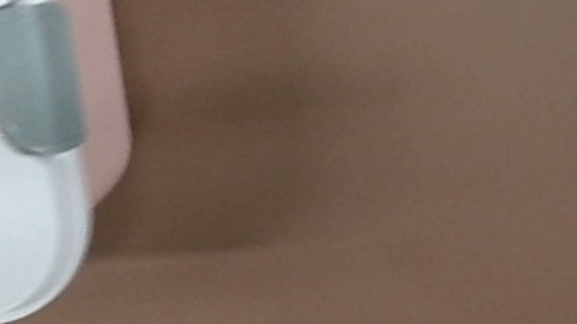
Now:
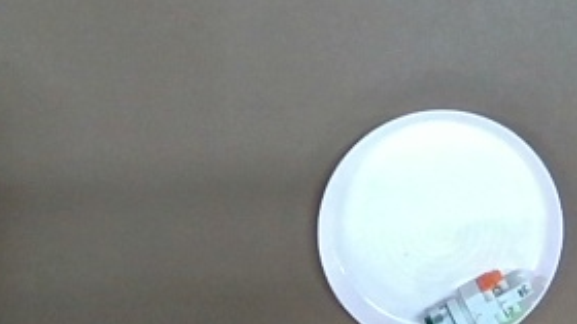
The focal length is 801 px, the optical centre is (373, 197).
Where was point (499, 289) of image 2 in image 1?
out of view
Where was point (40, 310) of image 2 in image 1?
[373, 150]
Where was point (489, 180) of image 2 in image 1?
out of view
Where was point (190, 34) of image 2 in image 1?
out of view
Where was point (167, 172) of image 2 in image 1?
out of view
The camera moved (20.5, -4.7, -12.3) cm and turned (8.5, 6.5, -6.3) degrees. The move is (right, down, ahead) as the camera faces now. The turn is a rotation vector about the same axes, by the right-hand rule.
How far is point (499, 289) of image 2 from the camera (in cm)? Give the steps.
Same point in image 1: out of view, so can't triangulate
Depth ≈ 59.2 cm
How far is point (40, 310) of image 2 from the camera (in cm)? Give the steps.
Same point in image 1: (373, 150)
Lens distortion: small
With the camera's turn undone = (373, 150) rotated by (-8.5, -6.5, 6.3) degrees = (280, 264)
Shift in x = 280 − 40 = 240 px
Pixels from centre = 280 − 373 = -93 px
Depth = (focal length × move right − pixels from centre × move ahead) / shift = (801 × 20.5 − (-93) × (-12.3)) / 240 = (16420.5 − 1143.9) / 240 = 15276.6 / 240 = 63.7 cm
